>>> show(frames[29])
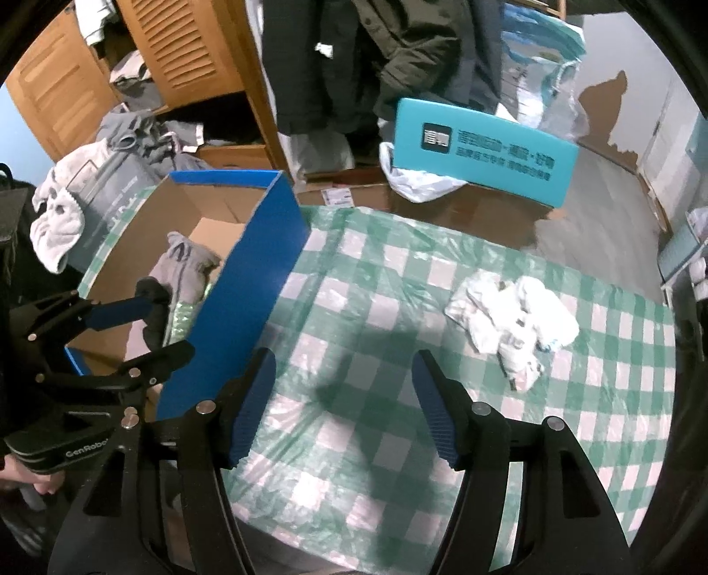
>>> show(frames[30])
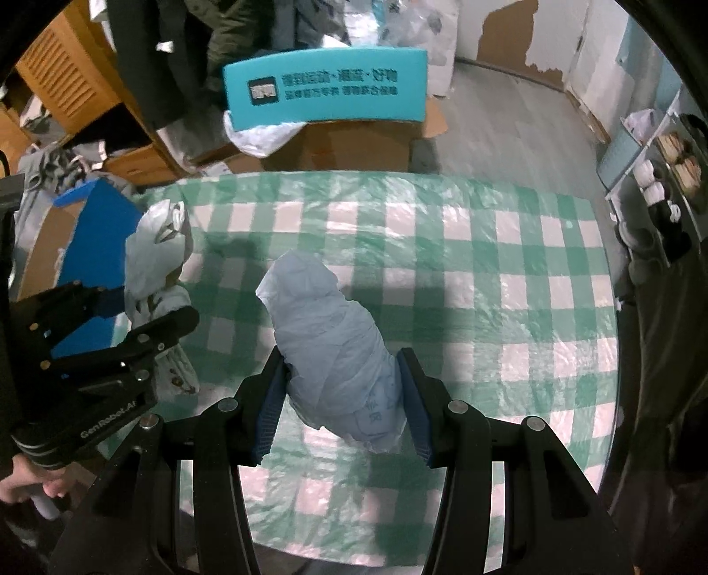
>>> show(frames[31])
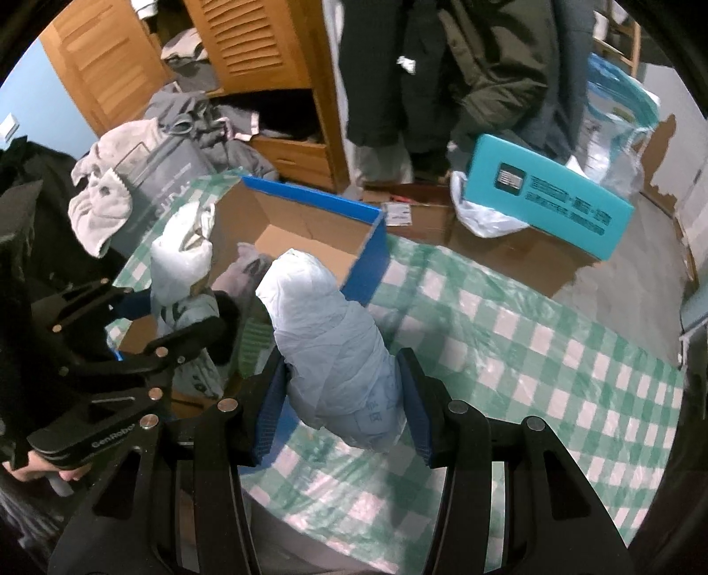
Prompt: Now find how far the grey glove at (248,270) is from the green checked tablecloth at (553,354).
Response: 16.1 in

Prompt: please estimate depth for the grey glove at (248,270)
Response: 12.8 in

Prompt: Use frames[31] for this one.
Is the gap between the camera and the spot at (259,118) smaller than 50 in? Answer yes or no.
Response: Yes

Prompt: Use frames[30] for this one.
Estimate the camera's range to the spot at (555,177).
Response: 27.0 in

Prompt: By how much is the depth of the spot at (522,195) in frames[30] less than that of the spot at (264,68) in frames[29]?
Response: 7.5 in

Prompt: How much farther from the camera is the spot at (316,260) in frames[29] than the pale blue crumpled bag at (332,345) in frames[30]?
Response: 9.1 in

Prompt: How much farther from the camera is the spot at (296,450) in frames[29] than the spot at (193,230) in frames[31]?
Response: 3.1 in

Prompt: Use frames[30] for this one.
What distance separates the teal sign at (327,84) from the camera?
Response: 13.9 in

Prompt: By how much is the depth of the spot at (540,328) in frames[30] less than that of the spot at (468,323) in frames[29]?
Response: 1.8 in

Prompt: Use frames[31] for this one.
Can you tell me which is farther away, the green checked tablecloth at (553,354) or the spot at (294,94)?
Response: The spot at (294,94)

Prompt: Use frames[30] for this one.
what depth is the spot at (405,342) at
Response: 9.5 in

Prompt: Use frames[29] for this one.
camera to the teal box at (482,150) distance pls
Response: 14.9 in

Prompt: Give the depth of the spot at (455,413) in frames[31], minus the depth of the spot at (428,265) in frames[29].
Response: -9.3 in

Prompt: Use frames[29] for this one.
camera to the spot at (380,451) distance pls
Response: 9.0 in

